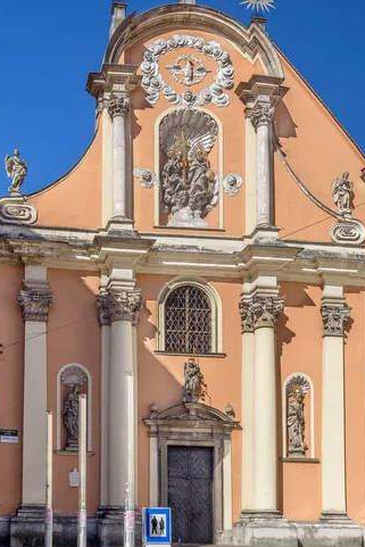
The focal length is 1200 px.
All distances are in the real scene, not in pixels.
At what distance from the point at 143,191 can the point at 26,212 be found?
132 inches

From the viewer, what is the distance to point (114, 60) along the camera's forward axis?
3361 centimetres

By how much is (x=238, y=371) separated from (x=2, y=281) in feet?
22.6

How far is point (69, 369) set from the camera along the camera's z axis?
32.2 metres

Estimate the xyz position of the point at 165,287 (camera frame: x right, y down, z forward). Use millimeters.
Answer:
(-468, 375, 33006)

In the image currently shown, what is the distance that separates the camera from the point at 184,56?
114 feet

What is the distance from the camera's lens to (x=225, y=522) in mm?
32281

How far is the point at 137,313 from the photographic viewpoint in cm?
3226

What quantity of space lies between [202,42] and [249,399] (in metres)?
10.4

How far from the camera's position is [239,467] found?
32733mm

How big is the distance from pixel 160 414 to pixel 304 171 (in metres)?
8.59

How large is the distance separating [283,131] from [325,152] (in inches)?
56.3

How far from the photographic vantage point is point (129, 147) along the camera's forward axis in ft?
110

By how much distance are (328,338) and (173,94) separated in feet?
26.8

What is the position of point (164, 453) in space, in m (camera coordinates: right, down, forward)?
(-0.49, 4.80, 32.19)

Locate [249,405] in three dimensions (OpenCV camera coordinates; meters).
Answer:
(1.83, 3.59, 32.78)

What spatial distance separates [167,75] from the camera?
113ft

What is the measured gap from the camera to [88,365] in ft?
106
